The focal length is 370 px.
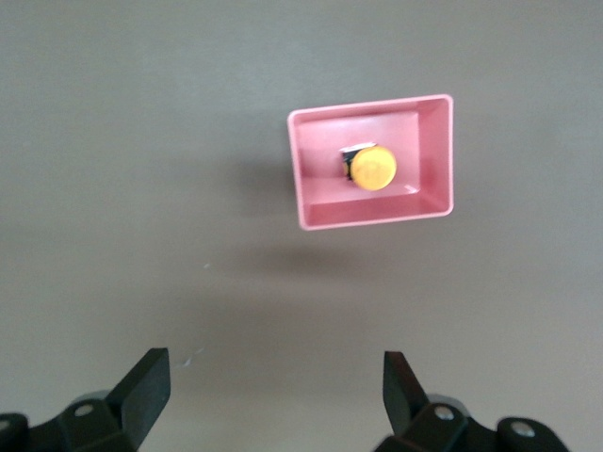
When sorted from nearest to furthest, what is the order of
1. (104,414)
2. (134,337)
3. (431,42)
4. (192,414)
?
(104,414)
(431,42)
(134,337)
(192,414)

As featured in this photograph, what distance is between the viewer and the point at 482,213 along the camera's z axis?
41.3 cm

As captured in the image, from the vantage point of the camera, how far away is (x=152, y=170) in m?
0.395

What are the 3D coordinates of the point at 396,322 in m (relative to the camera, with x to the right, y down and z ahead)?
(0.113, 0.117, 0.447)

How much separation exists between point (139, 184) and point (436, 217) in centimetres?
33.3

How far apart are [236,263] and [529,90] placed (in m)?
0.368

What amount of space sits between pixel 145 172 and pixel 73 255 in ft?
0.440

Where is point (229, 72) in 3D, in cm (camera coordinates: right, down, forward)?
(-7.6, -15.8, 37.0)

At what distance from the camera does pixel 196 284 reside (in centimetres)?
43.0

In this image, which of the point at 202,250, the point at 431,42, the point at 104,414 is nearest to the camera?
the point at 104,414

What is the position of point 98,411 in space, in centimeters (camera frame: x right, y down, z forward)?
(-6.1, 5.4, 10.7)

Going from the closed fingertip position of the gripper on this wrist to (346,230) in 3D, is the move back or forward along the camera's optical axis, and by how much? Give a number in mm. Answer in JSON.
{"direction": "forward", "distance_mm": 252}

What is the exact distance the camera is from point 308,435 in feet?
1.606

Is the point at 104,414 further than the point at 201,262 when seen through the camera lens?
No

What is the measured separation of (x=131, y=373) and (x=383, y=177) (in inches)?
9.90

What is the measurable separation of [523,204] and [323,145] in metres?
0.238

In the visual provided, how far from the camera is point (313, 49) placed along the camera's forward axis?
1.200ft

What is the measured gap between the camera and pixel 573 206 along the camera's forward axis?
413 millimetres

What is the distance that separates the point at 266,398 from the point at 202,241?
0.739 feet

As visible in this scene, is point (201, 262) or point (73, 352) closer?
point (201, 262)

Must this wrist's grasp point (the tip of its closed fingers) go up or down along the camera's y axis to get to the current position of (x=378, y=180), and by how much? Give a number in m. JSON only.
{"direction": "up", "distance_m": 0.101}

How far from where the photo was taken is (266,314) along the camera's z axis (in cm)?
44.1

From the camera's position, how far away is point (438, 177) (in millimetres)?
358

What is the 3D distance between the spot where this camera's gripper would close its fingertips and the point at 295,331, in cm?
29.3

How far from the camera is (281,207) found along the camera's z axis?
1.337ft

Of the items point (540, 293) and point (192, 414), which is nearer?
point (540, 293)

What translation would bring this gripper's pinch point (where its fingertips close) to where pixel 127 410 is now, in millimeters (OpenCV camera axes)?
(-45, -2, -49)
